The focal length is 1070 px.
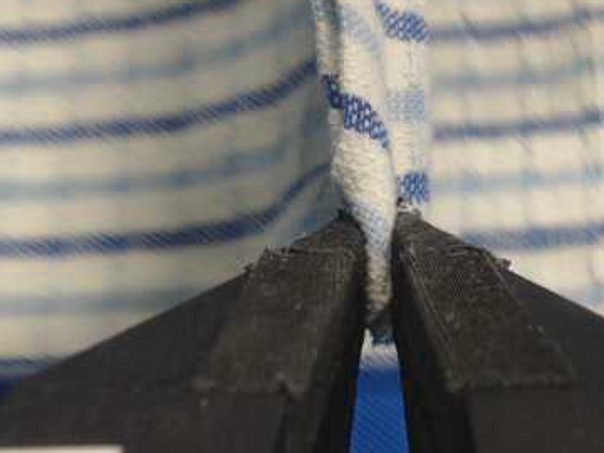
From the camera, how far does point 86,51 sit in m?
0.242

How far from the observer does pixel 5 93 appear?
237 mm

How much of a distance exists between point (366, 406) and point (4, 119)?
0.100 meters

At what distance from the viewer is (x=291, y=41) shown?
228 mm

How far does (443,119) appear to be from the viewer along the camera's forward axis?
225 mm

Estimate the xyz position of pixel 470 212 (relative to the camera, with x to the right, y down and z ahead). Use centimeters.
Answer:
(3.4, -0.3, 21.5)

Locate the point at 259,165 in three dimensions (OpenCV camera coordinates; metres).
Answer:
(-0.009, -0.013, 0.224)

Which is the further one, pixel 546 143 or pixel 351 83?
pixel 546 143

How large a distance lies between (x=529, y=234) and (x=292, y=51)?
6.3 centimetres

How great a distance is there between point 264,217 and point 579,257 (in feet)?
0.210

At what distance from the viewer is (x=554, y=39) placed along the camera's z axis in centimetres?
23.0

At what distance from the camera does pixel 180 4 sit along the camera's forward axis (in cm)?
24.2

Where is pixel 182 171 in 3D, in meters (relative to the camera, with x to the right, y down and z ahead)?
(-0.025, -0.012, 0.228)

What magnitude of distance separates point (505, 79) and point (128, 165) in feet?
0.272

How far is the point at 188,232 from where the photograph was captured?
222 mm

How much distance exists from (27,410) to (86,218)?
5.76 inches

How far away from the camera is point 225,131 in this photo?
22.9 cm

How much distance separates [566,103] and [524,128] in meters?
0.011

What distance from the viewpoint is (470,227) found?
214 millimetres

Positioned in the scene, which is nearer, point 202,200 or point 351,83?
point 351,83
